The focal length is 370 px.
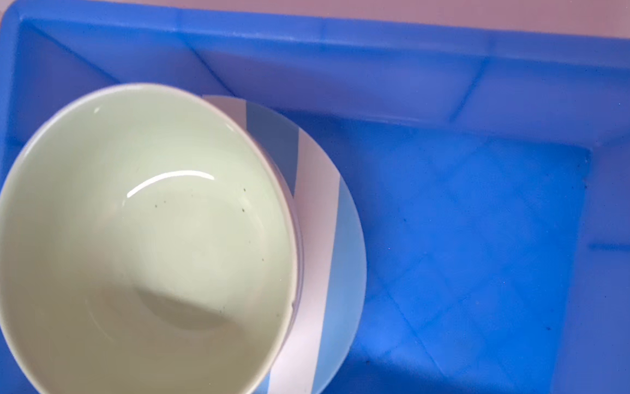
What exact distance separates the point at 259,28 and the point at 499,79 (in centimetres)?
11.6

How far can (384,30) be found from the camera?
0.17 m

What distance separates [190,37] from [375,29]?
0.09 metres

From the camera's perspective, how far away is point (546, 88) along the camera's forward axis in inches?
7.20

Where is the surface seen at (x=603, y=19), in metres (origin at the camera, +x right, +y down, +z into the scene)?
(0.185, -0.104, 0.253)

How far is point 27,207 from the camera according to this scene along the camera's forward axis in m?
0.18

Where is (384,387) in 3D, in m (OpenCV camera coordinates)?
(0.049, 0.127, 0.246)

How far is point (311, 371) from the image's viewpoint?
215 millimetres

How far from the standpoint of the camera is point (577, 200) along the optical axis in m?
0.24

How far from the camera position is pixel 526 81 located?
0.591 ft

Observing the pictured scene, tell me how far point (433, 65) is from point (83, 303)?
222 mm

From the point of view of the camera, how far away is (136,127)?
192 millimetres

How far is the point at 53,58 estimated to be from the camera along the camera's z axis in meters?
0.23

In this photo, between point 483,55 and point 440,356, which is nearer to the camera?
point 483,55

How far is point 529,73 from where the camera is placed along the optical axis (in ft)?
0.57

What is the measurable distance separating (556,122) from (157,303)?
259mm

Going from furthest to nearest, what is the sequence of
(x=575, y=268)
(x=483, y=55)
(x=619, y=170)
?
1. (x=575, y=268)
2. (x=619, y=170)
3. (x=483, y=55)

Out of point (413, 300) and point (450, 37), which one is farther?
point (413, 300)

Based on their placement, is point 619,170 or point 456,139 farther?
point 456,139

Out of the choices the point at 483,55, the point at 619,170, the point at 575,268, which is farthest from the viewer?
the point at 575,268

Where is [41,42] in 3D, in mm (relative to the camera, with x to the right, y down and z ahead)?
(-158, -82, 222)

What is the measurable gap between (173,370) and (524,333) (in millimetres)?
222

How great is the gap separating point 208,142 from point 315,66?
0.07 m
